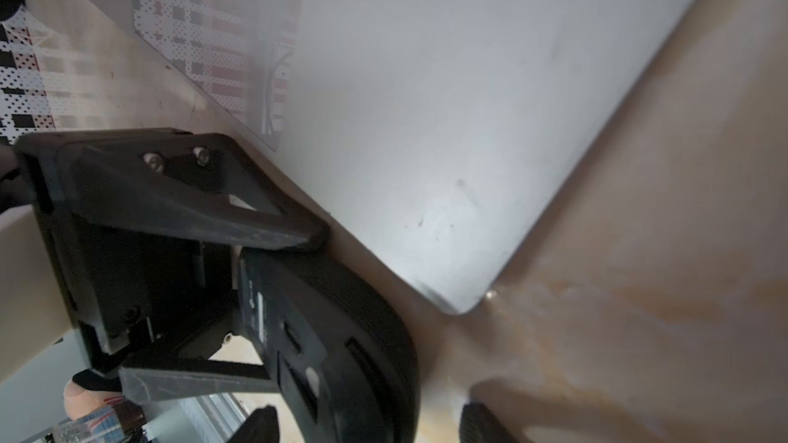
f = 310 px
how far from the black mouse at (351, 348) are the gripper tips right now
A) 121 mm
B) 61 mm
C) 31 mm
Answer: C) 31 mm
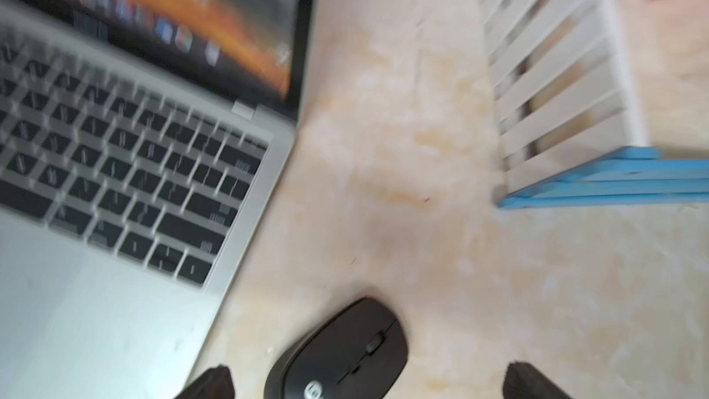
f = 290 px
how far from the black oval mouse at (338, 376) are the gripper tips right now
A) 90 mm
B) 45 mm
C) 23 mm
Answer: A) 90 mm
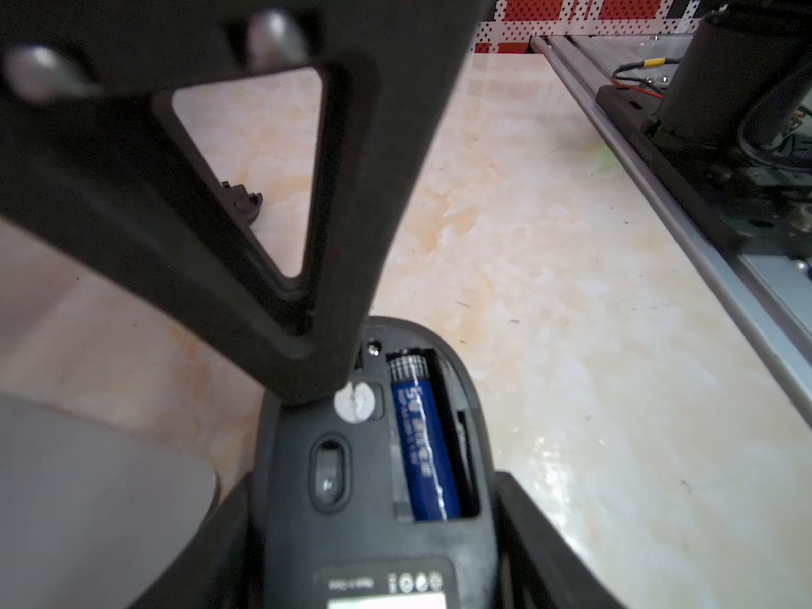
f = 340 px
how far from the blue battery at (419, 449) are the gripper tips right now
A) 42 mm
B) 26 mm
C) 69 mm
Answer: B) 26 mm
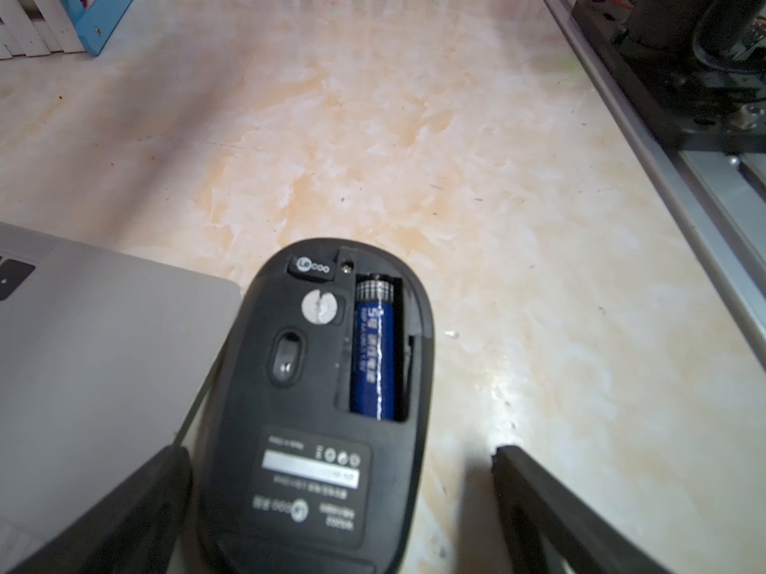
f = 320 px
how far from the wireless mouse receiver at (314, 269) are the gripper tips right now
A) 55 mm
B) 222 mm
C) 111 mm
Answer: A) 55 mm
